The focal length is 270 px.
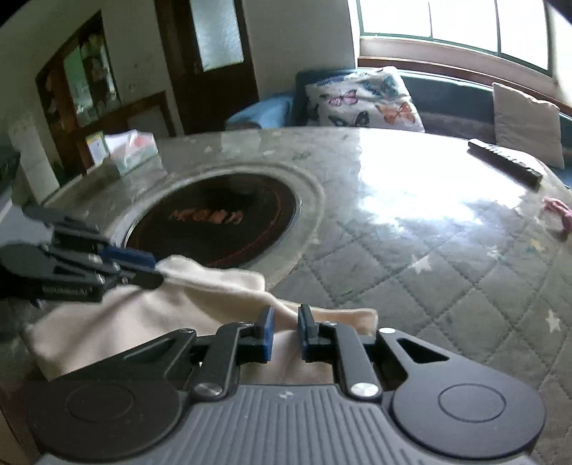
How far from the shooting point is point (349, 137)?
1.545 ft

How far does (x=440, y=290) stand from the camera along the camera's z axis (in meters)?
0.190

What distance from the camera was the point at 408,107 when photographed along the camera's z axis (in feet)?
4.240

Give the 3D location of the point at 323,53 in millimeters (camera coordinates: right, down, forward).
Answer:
(279, -1419, 1550)

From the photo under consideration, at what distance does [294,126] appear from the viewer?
163.3 cm

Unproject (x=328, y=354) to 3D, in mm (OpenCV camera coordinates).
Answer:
(17, 41, 97)

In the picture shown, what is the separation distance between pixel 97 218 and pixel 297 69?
189.0cm

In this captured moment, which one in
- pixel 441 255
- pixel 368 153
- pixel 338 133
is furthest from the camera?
pixel 338 133

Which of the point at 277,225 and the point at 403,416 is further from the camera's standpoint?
the point at 277,225

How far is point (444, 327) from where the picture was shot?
0.538 feet

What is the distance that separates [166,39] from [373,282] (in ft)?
9.207

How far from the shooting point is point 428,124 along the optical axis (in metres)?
1.463

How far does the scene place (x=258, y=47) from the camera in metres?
1.645

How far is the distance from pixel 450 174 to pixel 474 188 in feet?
0.153

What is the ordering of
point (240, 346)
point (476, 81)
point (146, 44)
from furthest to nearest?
point (146, 44)
point (476, 81)
point (240, 346)

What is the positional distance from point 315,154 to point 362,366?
0.405 meters

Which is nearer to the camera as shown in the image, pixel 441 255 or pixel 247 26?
pixel 441 255

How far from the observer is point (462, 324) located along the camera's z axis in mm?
162

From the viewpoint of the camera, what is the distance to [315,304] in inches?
7.87

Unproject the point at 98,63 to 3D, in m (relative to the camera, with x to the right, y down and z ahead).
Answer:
(-2.418, -2.383, 2.146)

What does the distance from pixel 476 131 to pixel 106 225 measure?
2019 millimetres

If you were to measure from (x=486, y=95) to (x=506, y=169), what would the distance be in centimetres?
154.9

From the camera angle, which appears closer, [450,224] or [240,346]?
[240,346]
